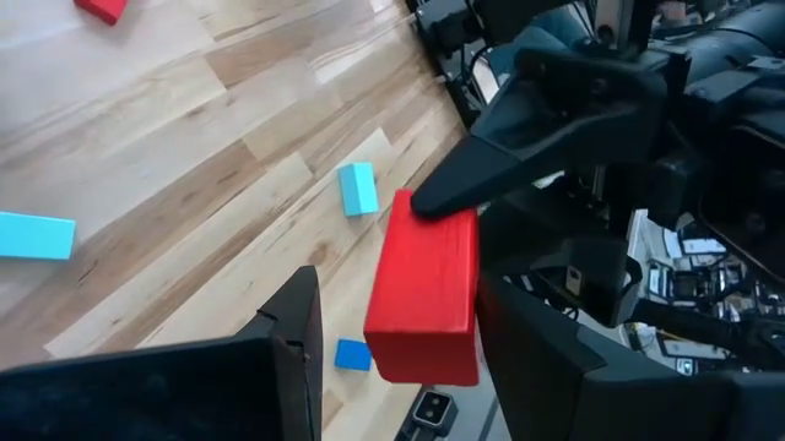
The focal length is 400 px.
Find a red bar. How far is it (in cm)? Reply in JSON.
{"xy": [421, 306], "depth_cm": 10.9}
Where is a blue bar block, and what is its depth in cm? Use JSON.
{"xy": [352, 354], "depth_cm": 45.4}
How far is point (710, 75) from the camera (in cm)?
15.7
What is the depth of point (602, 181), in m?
0.17
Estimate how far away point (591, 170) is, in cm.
16.9
